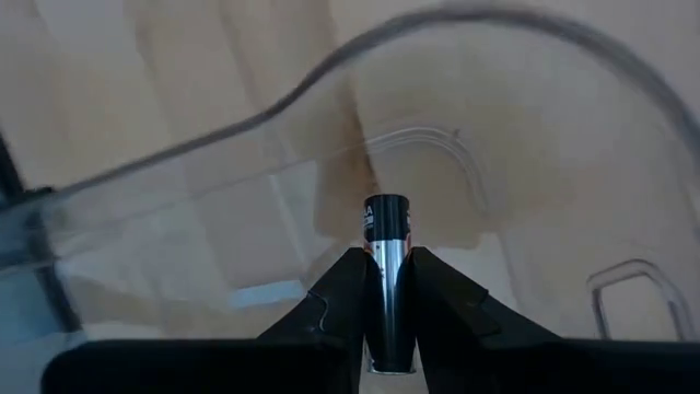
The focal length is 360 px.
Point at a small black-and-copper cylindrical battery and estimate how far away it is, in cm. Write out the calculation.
Pixel: (389, 335)
Edges: (387, 195), (391, 373)
Span in the image = √((391 − 387)² + (373 − 195)²) = 178 px
Physical span ≈ 4.3 cm
Depth = focal length × physical span ÷ span in the image = 360 × 4.3 ÷ 178 = 8.7 cm
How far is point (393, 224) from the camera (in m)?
0.090
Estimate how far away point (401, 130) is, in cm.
14.6
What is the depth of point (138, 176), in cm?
18.1
